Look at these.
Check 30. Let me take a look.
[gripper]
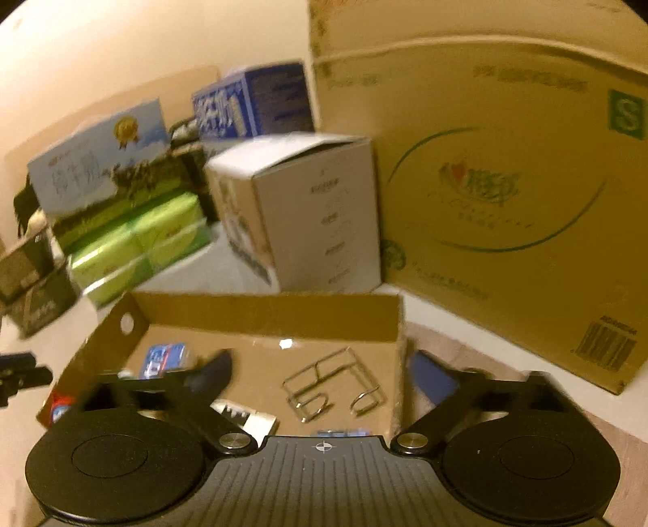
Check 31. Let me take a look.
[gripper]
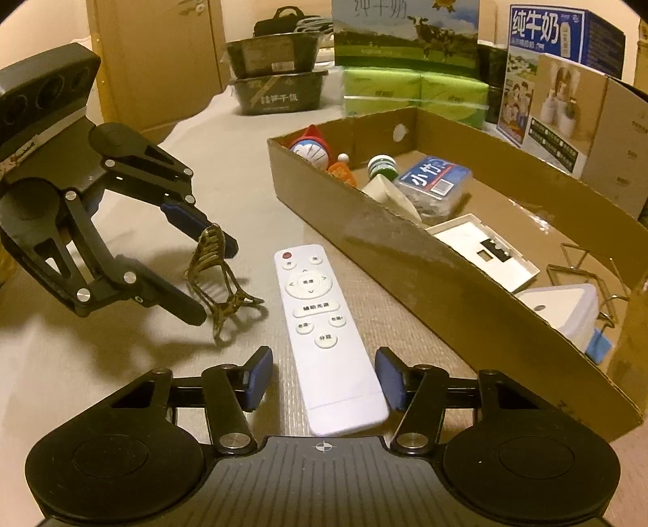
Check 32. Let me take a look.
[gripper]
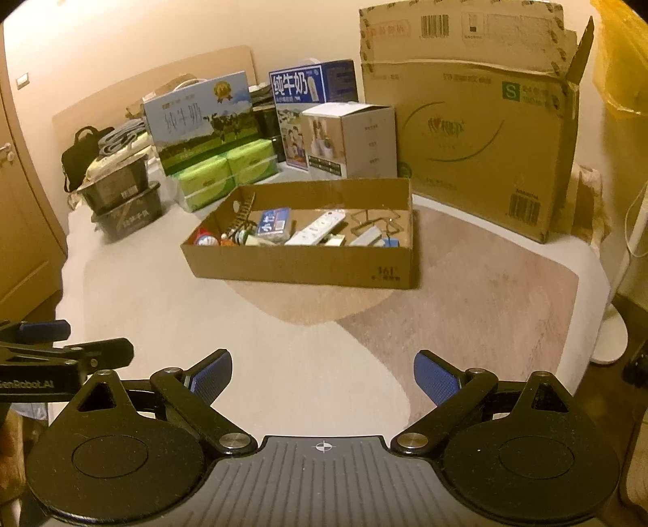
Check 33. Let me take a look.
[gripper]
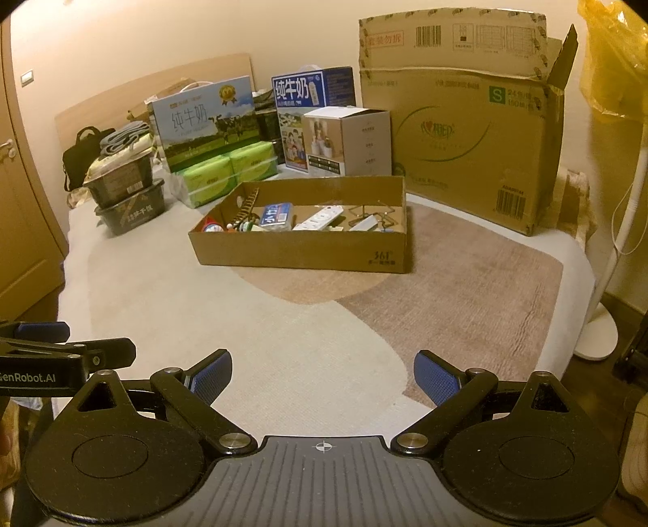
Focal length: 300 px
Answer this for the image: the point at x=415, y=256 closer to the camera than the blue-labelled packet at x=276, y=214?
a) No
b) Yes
b)
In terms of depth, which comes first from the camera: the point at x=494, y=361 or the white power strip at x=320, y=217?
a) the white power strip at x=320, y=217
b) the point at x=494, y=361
b)
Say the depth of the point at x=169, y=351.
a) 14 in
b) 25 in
a)
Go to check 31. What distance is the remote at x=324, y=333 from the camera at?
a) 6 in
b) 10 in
a)
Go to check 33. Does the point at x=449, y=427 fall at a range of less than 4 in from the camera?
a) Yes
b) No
a)
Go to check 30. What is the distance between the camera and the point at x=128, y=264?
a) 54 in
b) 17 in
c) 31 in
b)
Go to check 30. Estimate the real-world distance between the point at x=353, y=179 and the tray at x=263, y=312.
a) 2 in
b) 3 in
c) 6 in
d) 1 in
c)
